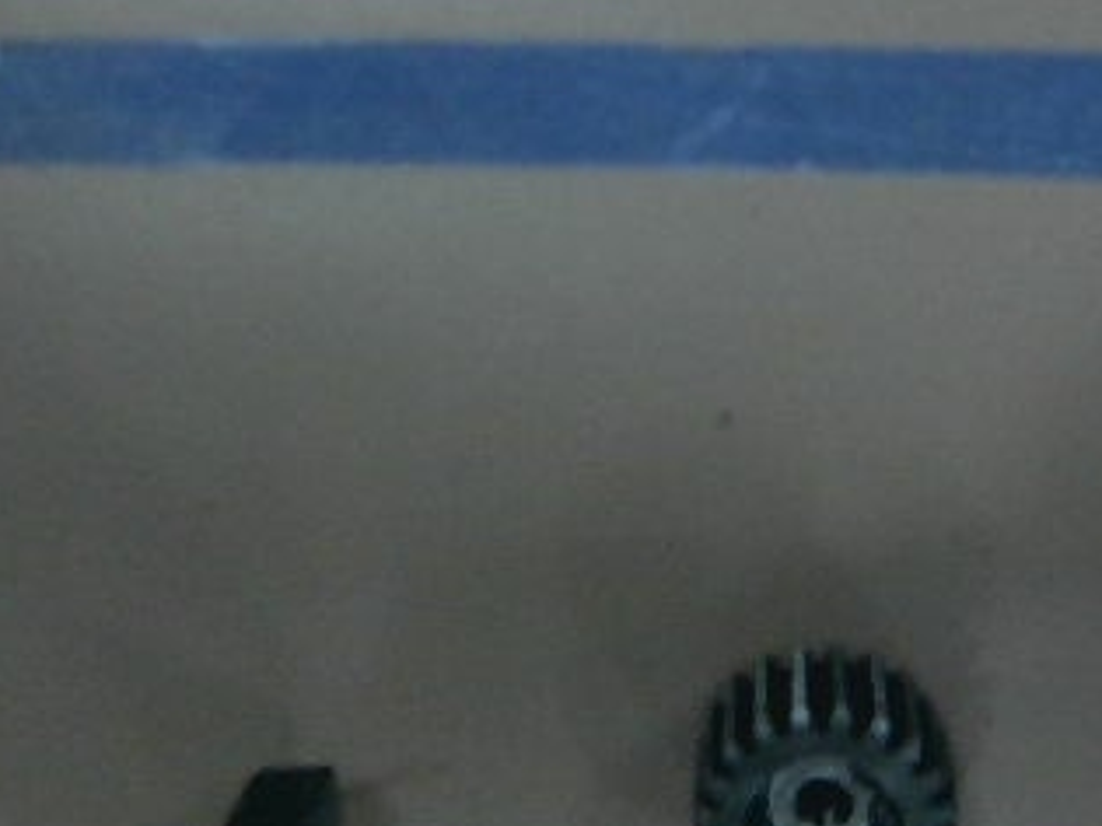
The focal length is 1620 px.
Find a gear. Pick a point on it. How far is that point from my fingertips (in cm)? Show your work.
Where the fingertips would meet: at (824, 795), depth ≈ 16.0 cm
Gear: at (823, 768), depth ≈ 13.4 cm
Ahead = object depth - fingertip depth = 13.4 - 16.0 = -2.6 cm
Right of the fingertips ≈ -0.2 cm
Down from the fingertips ≈ -1.1 cm
Total distance = √(ahead² + right² + down²) = √((-2.6)² + (-0.2)² + (-1.1)²) = 2.8 cm
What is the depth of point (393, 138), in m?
0.131
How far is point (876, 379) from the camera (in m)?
0.133
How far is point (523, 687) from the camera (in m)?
0.141
